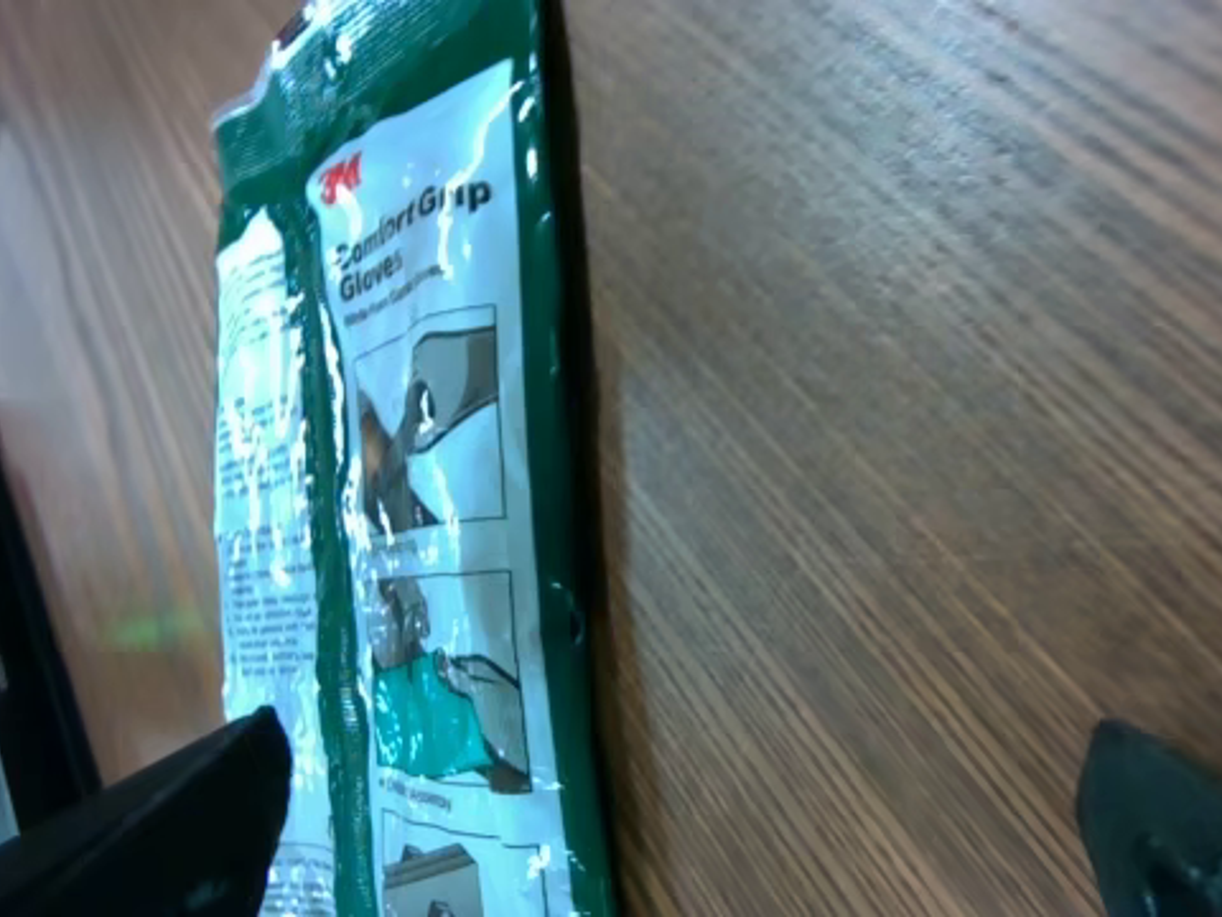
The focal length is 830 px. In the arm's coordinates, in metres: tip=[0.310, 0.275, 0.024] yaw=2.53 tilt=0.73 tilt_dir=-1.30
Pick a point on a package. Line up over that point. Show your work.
Package: at (395, 457)
Going straight down, the gripper lands at: (822, 689)
Error right in the image ≈ -0.087 m
Error up in the image ≈ 0.035 m
Image right, in the arm's axes = (cos(yaw), sin(yaw)) = (cos(2.53), sin(2.53)) = (-0.819, 0.574)
Image up, in the arm's axes = (-sin(yaw), cos(yaw)) = (-0.574, -0.819)
Move = error right × image right + error up × image up = -0.087 × (-0.819, 0.574) + 0.035 × (-0.574, -0.819) = (0.051, -0.079) m
New position = tip + move = (0.310, 0.275) + (0.051, -0.079) = (0.361, 0.196) m
Distance to move = √(0.051² + (-0.079)²) = 0.094 m
Already lined up (within 0.02 m)? 0.094 ≥ 0.02, so no
